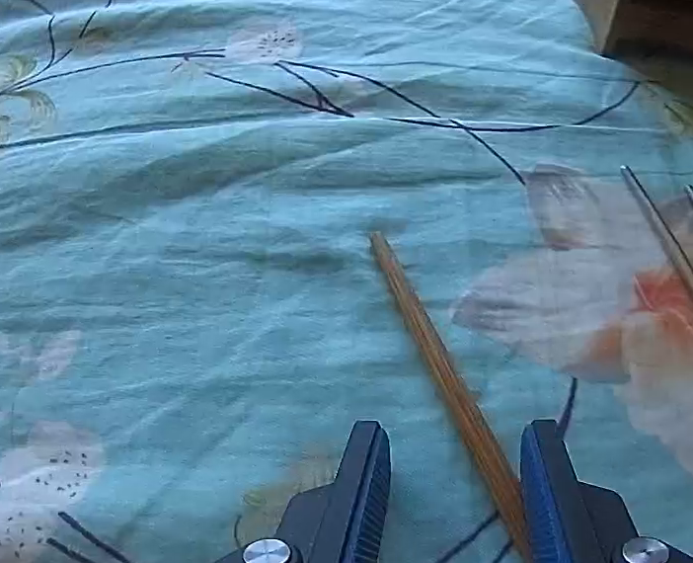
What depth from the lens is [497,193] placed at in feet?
0.621

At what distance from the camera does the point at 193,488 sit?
13.5cm

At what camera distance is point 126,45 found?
24.1 cm

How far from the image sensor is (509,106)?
0.712ft

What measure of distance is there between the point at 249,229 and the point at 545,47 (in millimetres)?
158

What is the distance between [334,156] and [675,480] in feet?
0.467

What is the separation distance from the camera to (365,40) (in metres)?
0.241

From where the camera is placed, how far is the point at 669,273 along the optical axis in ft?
0.566

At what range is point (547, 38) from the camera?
251 millimetres

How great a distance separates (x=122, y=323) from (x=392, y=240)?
0.265ft

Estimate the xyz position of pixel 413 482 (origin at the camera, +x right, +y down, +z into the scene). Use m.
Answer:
(0.014, 0.046, 0.136)

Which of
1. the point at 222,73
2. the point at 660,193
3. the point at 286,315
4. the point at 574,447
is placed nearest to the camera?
the point at 574,447

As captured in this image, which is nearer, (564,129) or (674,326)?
(674,326)

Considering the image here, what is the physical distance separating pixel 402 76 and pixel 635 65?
0.111 m

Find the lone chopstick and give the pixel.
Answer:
[445, 380]

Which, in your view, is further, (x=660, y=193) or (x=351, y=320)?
(x=660, y=193)

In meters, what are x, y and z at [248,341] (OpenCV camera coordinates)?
(-0.026, 0.015, 0.159)

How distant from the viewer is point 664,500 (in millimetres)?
129
